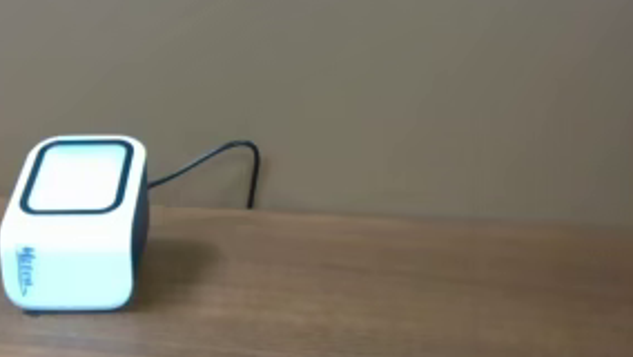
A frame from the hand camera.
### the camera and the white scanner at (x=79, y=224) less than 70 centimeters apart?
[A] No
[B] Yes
[B]

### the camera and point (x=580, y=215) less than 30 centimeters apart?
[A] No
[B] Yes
[A]

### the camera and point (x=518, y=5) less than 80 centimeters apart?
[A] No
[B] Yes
[B]

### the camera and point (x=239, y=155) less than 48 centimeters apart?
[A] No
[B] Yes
[A]

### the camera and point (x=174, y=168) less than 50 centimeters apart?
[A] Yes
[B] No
[B]

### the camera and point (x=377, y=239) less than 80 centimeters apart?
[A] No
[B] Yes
[B]

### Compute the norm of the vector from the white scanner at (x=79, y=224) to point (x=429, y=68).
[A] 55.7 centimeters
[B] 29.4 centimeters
[B]

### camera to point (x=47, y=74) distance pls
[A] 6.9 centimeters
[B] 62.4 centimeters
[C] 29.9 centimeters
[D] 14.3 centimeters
[B]

